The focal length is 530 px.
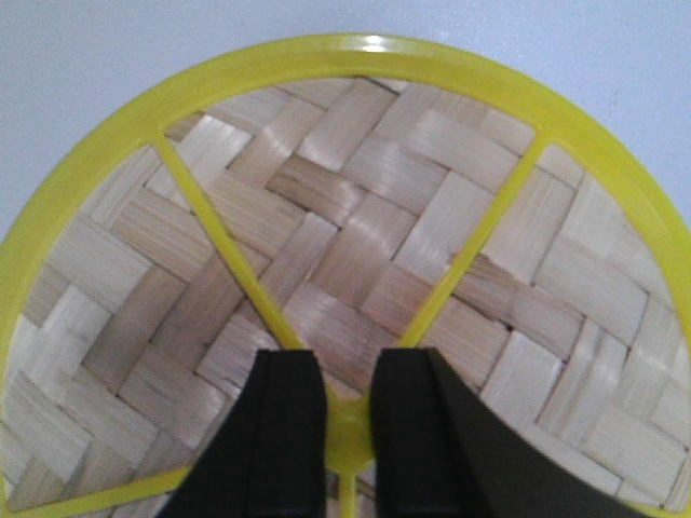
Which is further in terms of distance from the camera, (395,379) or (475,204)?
(475,204)

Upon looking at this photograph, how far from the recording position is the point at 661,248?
16.7cm

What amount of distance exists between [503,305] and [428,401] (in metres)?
0.069

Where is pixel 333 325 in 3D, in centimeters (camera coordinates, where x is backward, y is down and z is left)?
(-15.4, 2.3, 0.3)

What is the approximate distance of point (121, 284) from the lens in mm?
159

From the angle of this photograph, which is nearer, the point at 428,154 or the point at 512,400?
the point at 512,400

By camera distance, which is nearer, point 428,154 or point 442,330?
point 442,330

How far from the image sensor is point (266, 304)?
15.6 centimetres

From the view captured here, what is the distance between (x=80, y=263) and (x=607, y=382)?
159 mm

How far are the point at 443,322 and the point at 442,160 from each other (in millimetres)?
54

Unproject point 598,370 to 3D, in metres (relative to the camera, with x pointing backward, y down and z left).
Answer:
(-0.156, 0.036, -0.075)

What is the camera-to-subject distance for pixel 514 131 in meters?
0.180

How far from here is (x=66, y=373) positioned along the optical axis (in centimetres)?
15.3

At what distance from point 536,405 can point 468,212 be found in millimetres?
60

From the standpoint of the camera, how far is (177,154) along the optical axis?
0.564ft

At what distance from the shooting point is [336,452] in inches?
4.72

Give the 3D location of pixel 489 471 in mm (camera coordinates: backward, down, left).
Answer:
(-77, 32, -21)

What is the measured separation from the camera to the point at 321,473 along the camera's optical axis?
87 mm

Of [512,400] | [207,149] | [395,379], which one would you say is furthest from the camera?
[207,149]

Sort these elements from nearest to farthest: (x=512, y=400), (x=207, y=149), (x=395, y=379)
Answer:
(x=395, y=379), (x=512, y=400), (x=207, y=149)

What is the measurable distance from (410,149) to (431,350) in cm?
8.4

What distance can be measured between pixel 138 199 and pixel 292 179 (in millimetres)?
48

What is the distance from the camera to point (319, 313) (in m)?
0.155
